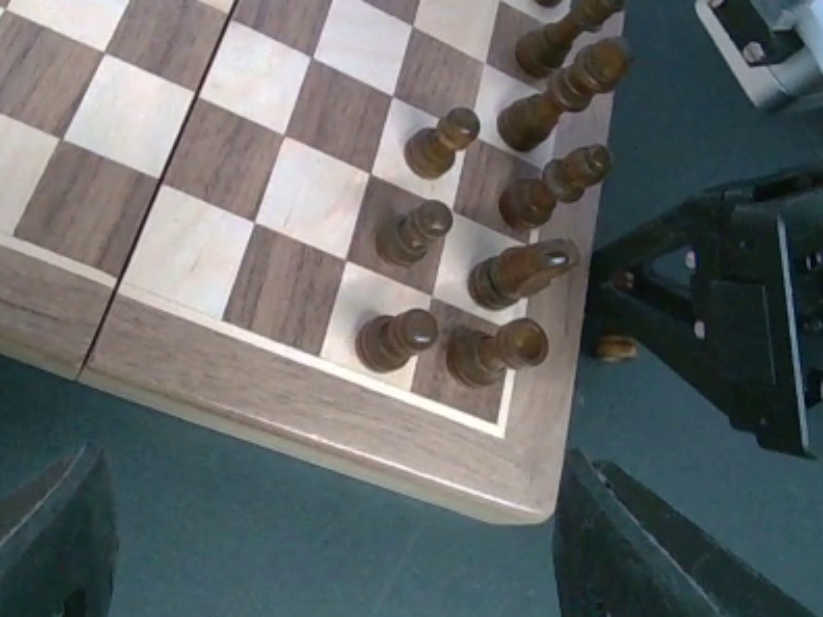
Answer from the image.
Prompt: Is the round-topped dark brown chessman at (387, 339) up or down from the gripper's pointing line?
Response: down

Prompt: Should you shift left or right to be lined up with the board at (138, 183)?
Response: left

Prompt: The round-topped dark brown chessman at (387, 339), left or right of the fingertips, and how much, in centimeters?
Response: right by 1.3

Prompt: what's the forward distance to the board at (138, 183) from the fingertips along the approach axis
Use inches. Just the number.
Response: 5.4

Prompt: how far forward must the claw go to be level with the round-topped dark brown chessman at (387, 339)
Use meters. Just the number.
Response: 0.118

